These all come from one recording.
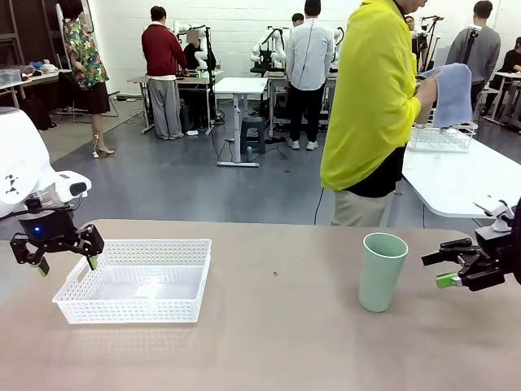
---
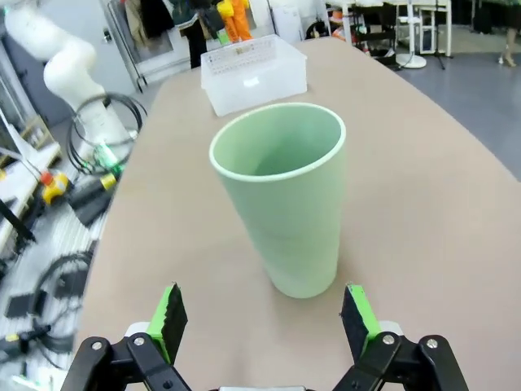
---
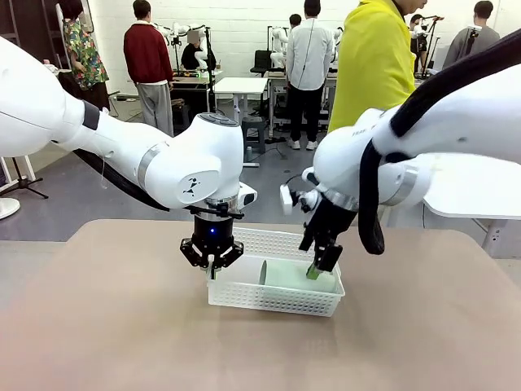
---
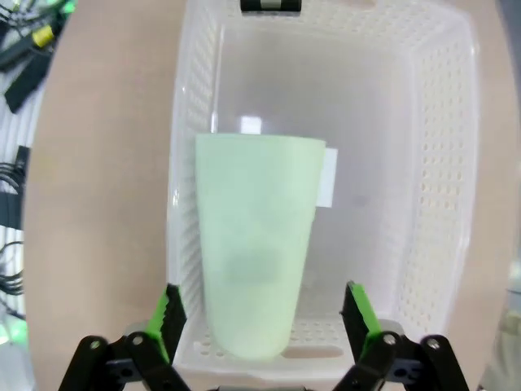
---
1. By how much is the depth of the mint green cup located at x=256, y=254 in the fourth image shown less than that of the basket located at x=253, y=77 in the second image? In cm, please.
34.4
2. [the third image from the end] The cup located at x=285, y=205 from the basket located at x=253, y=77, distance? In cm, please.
42.0
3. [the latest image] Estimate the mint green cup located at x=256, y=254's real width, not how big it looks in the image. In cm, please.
6.7
